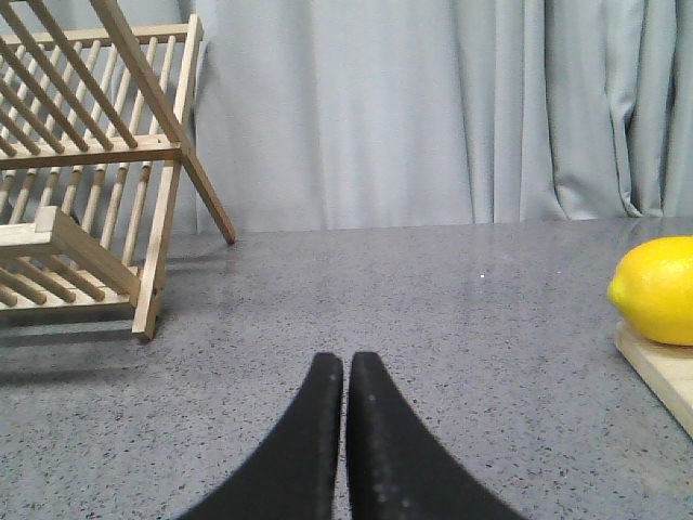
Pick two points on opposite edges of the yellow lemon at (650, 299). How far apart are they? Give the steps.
Actual size ~ 5.7 cm
Endpoints: (650, 241), (650, 338)
Size in the image = 338 - 241 = 97 px
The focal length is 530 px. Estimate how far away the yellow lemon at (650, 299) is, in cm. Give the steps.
Distance = focal length * actual size / size in the image = 530 * 5.7 / 97 = 31.1 cm
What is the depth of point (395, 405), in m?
0.090
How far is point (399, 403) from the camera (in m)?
0.091
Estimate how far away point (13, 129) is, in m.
0.461
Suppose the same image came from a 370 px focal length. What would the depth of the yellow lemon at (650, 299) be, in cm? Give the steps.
Distance = focal length * actual size / size in the image = 370 * 5.7 / 97 = 21.7 cm
